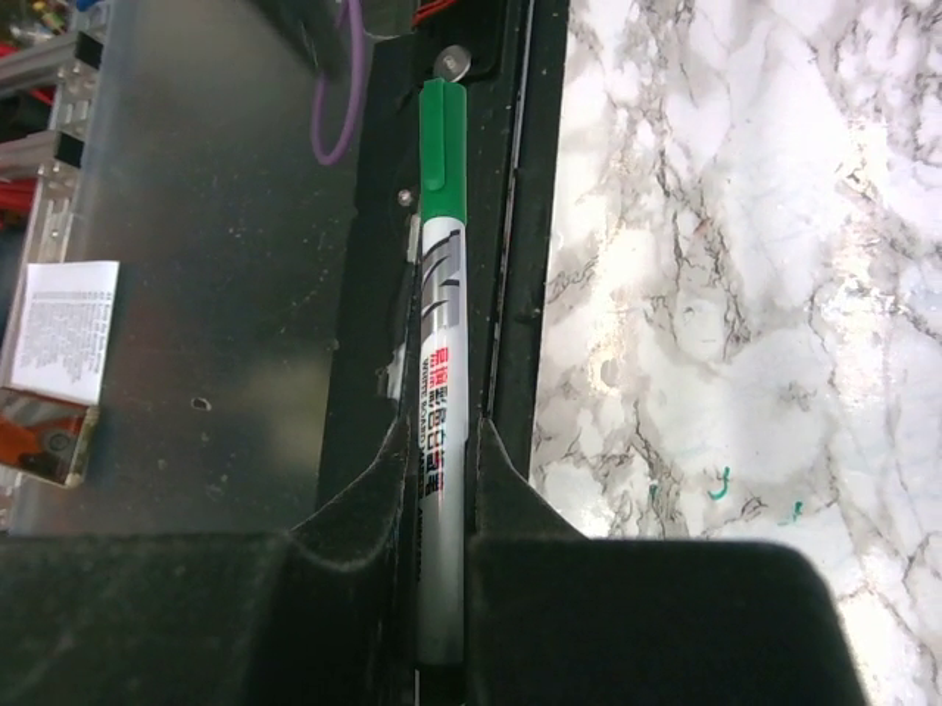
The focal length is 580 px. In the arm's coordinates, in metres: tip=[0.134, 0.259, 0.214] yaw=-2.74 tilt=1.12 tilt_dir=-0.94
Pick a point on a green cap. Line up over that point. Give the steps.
Green cap: at (443, 102)
Where the gripper would land: (613, 452)
Gap right in the picture: about 0.009 m, after correcting for the viewing angle (in raw pixels, the point is left of the landing spot)
Gap up in the picture: about 0.079 m
Picture right, in the arm's axes = (cos(yaw), sin(yaw)) = (cos(-2.74), sin(-2.74)) = (-0.920, -0.391)
Picture up, in the arm's axes = (-sin(yaw), cos(yaw)) = (0.391, -0.920)
Move = gap right * picture right + gap up * picture up = 0.009 * (-0.920, -0.391) + 0.079 * (0.391, -0.920) = (0.023, -0.076) m
New position = tip + move = (0.134, 0.259) + (0.023, -0.076) = (0.157, 0.183) m
Distance to move = sqrt(0.023^2 + (-0.076)^2) = 0.079 m
Already lined up (within 0.02 m)? 0.079 >= 0.02, so no
